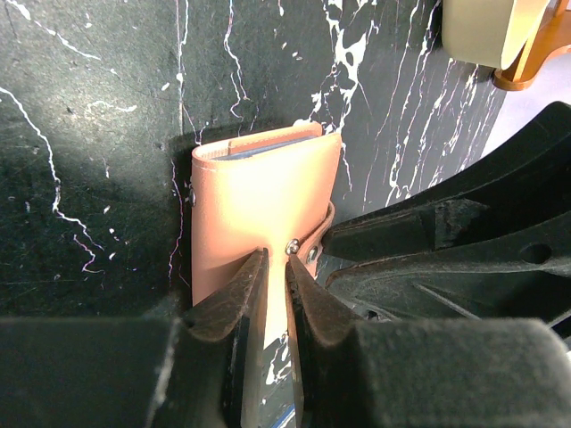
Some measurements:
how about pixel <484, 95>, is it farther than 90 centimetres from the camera no
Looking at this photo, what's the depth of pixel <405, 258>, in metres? Looks like 0.145 metres.
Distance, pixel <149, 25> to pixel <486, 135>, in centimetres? Roughly 59.0 centimetres.
